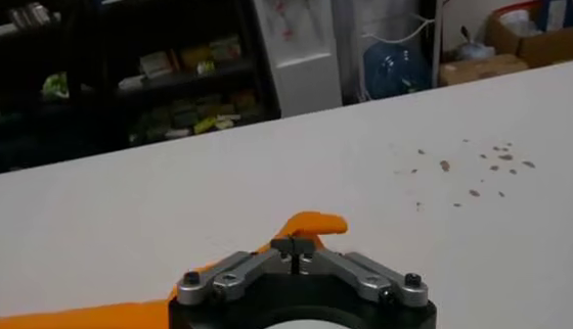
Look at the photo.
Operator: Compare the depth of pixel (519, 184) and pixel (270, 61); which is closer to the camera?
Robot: Pixel (519, 184).
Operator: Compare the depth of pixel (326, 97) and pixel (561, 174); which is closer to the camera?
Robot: Pixel (561, 174).
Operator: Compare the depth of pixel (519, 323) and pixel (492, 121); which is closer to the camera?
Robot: Pixel (519, 323).
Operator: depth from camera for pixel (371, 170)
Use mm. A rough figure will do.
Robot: 353mm.
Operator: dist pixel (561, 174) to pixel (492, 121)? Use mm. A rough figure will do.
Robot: 94mm.
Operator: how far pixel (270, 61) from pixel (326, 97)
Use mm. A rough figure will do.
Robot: 314mm.
